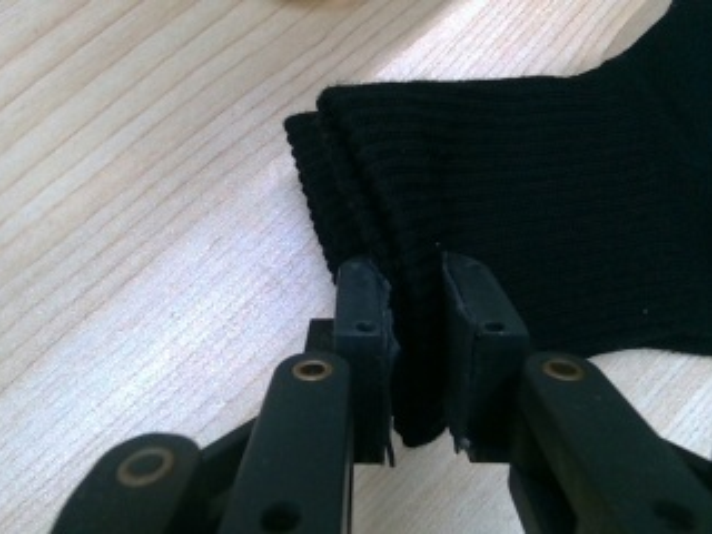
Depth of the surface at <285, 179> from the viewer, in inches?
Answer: About 5.5 in.
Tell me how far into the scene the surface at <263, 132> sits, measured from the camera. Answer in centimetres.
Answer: About 14.2 cm.
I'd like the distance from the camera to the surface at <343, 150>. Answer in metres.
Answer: About 0.104 m.
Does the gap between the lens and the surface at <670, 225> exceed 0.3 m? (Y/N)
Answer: N.
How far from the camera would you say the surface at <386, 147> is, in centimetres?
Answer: About 9.9 cm.
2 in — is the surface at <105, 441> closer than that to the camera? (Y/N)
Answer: N.
